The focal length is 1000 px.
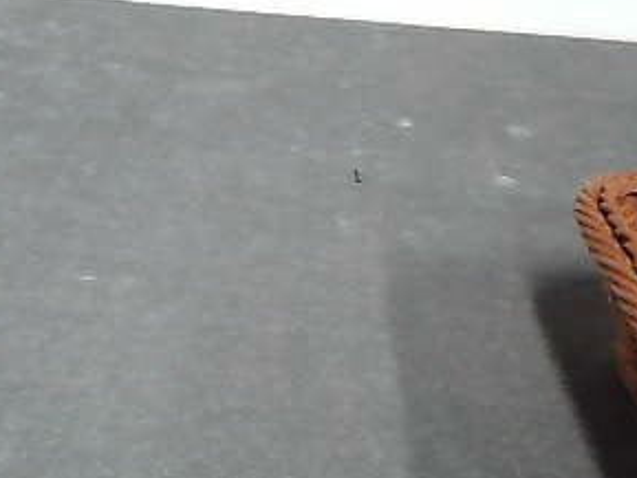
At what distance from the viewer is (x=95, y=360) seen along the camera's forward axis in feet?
1.156

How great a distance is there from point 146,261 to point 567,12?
0.452m

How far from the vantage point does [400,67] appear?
0.673m

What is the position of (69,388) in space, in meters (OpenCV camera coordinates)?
(-0.086, 0.051, 0.336)

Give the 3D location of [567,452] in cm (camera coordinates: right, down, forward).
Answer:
(8.2, 7.1, 33.6)

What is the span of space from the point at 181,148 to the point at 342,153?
8.5 cm

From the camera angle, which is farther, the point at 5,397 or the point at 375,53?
the point at 375,53

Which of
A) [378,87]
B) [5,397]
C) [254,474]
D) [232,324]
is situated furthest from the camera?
[378,87]

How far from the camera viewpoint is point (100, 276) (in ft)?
1.324

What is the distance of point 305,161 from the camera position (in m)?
0.524

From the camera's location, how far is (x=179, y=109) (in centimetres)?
57.1

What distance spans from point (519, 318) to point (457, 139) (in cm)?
18.1

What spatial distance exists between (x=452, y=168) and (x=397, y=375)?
7.65 inches

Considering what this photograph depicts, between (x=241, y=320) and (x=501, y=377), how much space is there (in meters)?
0.100

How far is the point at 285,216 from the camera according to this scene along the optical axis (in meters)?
0.466

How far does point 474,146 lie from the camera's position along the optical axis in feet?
1.851

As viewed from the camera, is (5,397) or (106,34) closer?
(5,397)

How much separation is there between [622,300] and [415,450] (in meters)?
0.080

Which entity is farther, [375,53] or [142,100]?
[375,53]

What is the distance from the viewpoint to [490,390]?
1.188 feet

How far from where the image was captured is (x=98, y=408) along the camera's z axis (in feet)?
1.077

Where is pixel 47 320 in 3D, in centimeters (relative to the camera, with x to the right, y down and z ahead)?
(-10.3, 3.1, 37.2)

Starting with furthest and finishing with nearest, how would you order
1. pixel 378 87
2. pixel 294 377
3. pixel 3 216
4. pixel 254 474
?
1. pixel 378 87
2. pixel 3 216
3. pixel 294 377
4. pixel 254 474
